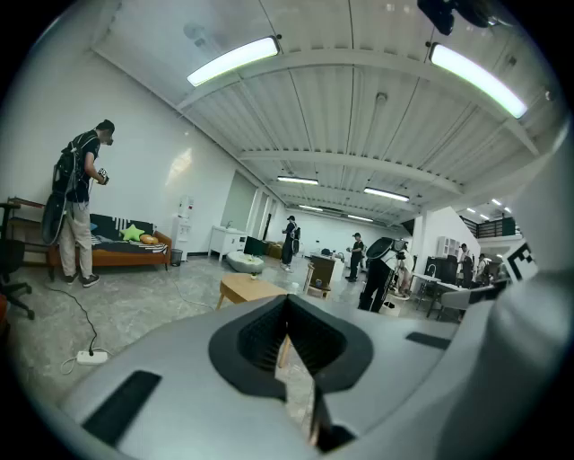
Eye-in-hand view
| distance between the spot at (394, 311) and the table at (249, 290) (feet) | 7.9 |
| the spot at (233, 160) depth estimate (feet) | 10.8 |
| extra camera distance the spot at (242, 177) compared to the spot at (393, 143) (feet) | 7.4 |
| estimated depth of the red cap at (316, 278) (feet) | red cap not visible |
